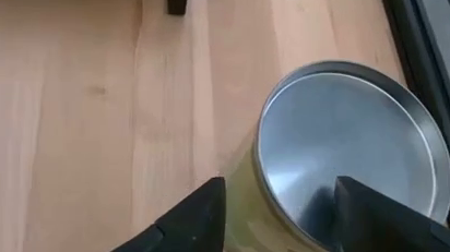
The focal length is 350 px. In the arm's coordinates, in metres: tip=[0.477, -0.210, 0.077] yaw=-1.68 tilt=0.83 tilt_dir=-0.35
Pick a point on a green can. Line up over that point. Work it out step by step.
Green can: at (338, 167)
Spot straight below the gripper: (285, 200)
Offset right in the image ≈ 0.016 m
Offset up in the image ≈ 0.011 m
Image right, in the arm's axes = (cos(yaw), sin(yaw)) = (cos(-1.68), sin(-1.68)) = (-0.109, -0.994)
Image up, in the arm's axes = (-sin(yaw), cos(yaw)) = (0.994, -0.109)
Move = offset right × image right + offset up × image up = 0.016 × (-0.109, -0.994) + 0.011 × (0.994, -0.109) = (0.009, -0.017) m
New position = tip + move = (0.477, -0.210) + (0.009, -0.017) = (0.486, -0.227) m
Distance to move = √(0.009² + (-0.017)²) = 0.019 m
Already lined up (within 0.02 m)? 0.019 < 0.02, so yes
